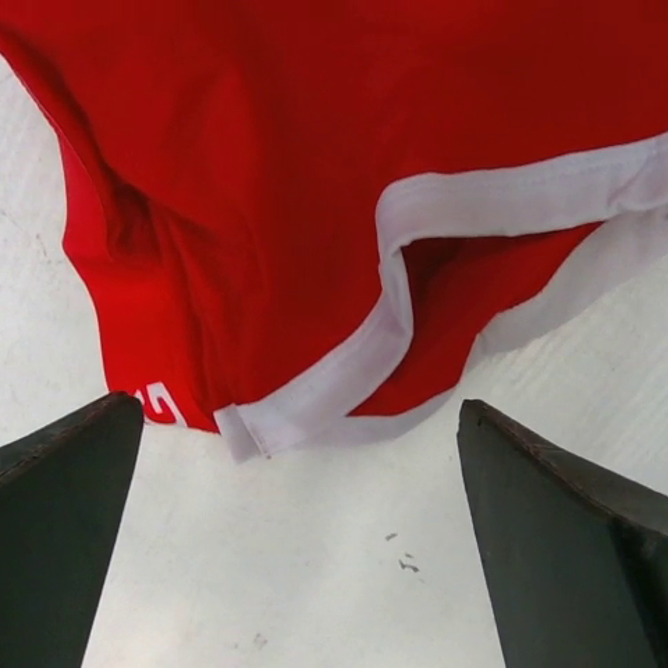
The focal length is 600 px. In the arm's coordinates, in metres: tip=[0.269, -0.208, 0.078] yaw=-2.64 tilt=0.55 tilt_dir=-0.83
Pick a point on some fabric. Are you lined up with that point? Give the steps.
Fabric: at (379, 174)
Going straight down, the gripper lands at: (326, 339)
Gap right in the picture ≈ 0.015 m
Gap up in the picture ≈ 0.052 m
Picture right, in the arm's axes = (cos(yaw), sin(yaw)) = (cos(-2.64), sin(-2.64)) = (-0.877, -0.481)
Picture up, in the arm's axes = (-sin(yaw), cos(yaw)) = (0.481, -0.877)
Move = gap right × picture right + gap up × picture up = 0.015 × (-0.877, -0.481) + 0.052 × (0.481, -0.877) = (0.012, -0.053) m
Target = tip + move = (0.269, -0.208) + (0.012, -0.053) = (0.281, -0.261) m
Distance to move = √(0.012² + (-0.053)²) = 0.054 m
Lined up (within 0.02 m)? 0.054 ≥ 0.02, so no
